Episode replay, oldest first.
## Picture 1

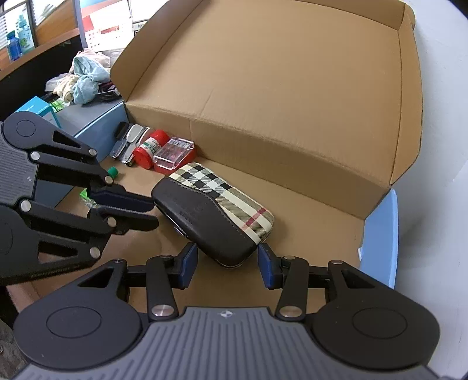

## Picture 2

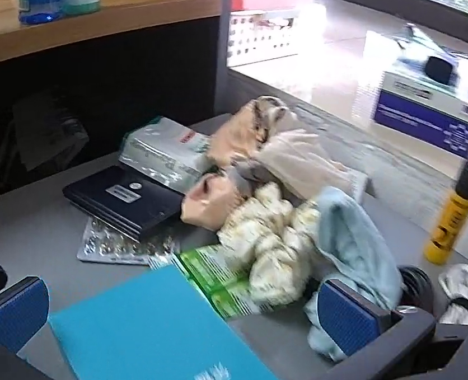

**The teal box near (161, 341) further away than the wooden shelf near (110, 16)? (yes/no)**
No.

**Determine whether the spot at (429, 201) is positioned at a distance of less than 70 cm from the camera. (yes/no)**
Yes.

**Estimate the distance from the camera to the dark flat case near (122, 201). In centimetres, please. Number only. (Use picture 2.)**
35.3

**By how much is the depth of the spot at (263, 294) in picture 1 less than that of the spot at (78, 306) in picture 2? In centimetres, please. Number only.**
6.7

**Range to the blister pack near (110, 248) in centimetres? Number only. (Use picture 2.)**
33.2

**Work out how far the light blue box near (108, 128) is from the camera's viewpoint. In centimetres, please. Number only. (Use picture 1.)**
24.3

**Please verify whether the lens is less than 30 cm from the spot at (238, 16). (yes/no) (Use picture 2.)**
No.

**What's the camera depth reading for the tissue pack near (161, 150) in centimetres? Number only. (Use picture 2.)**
39.2

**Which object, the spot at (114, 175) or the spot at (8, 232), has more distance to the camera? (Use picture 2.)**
spot at (114, 175)

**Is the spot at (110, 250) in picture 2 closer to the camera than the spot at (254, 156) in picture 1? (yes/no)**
No.

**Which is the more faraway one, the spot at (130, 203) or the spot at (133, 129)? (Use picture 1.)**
spot at (133, 129)

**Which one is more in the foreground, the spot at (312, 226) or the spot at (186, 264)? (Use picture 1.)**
spot at (186, 264)

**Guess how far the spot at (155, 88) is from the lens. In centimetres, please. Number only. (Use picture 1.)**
23.8

